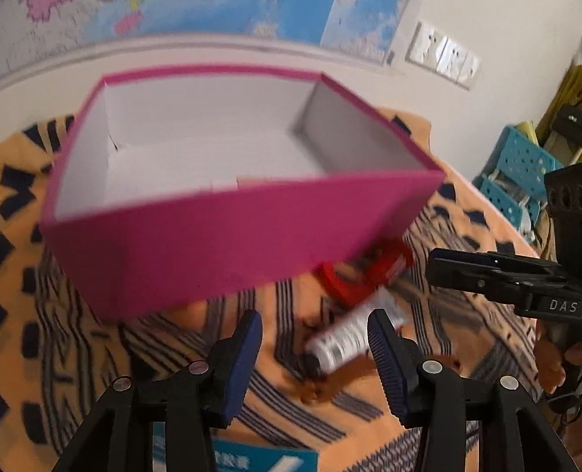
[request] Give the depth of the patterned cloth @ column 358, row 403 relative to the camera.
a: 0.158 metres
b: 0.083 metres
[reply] a
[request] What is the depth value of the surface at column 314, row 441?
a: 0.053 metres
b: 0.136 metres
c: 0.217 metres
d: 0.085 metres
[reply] b
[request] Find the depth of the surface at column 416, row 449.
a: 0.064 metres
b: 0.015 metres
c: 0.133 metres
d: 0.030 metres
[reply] c
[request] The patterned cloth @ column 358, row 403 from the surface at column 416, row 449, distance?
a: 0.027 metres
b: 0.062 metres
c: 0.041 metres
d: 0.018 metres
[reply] b
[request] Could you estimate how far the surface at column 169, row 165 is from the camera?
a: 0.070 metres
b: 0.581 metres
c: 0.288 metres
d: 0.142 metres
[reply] c
